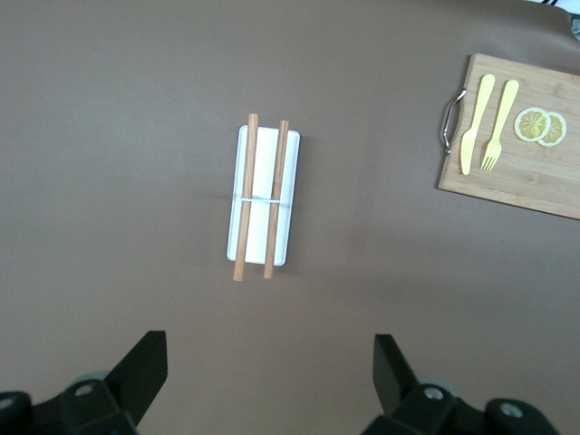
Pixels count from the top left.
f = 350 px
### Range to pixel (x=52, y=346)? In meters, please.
Around 0.654 m.

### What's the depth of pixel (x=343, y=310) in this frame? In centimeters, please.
That's 65.6 cm.

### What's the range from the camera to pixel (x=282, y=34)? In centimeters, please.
It's roughly 60.2 cm from the lens.

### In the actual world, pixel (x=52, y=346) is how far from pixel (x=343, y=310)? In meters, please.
It's about 0.551 m.

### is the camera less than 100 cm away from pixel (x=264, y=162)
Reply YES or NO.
YES

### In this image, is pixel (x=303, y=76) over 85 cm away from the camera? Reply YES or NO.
NO

